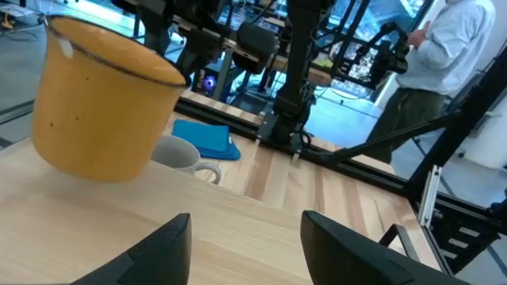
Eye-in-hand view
1. Comparing closeness to the camera, which of these claims is a mistake: the white mug seen at x=175, y=153 is nearer or the glossy yellow-orange mug seen at x=113, y=86 is nearer?
the white mug is nearer
2. Would an on-camera flash light the white mug seen at x=175, y=153 more strongly than the glossy yellow-orange mug seen at x=113, y=86?
no
